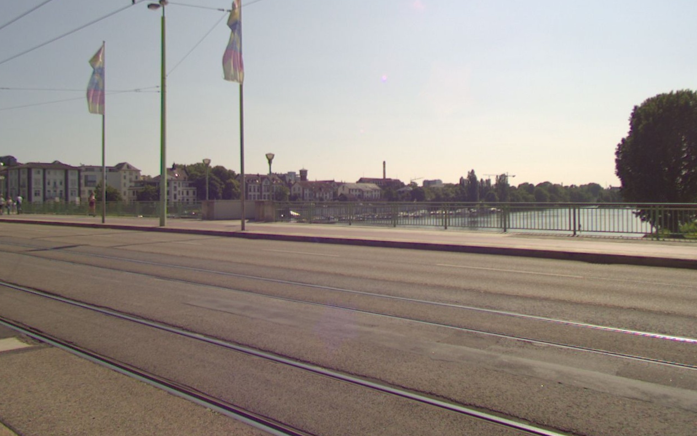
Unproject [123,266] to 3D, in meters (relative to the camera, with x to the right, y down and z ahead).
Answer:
(-4.65, 0.97, 11.27)

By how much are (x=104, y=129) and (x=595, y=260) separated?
26.2m

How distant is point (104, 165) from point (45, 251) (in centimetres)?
1689

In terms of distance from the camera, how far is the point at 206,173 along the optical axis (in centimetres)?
3156

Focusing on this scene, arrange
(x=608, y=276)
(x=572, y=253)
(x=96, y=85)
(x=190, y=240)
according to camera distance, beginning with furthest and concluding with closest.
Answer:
(x=96, y=85), (x=190, y=240), (x=572, y=253), (x=608, y=276)

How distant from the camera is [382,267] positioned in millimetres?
11785

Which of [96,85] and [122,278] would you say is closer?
[122,278]

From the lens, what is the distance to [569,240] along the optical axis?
16.8 metres

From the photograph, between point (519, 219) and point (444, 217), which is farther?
point (444, 217)

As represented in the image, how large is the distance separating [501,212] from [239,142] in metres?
10.7

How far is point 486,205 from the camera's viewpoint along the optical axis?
20822 mm

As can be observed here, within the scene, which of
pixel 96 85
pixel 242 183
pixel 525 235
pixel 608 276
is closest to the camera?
pixel 608 276

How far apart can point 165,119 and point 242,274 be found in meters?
18.6

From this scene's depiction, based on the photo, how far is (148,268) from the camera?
1101 cm

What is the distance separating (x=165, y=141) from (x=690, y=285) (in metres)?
22.8

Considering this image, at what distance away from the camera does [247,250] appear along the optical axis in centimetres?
1624

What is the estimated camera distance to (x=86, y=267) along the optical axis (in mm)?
11450

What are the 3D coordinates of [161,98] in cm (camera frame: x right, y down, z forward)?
(-909, -564, 2612)

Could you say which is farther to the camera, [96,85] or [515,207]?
[96,85]

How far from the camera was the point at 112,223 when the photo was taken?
3283 centimetres

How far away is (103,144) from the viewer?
30034mm

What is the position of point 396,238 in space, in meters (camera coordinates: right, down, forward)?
(1.61, 0.65, 18.67)

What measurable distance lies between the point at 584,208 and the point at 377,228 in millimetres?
8630
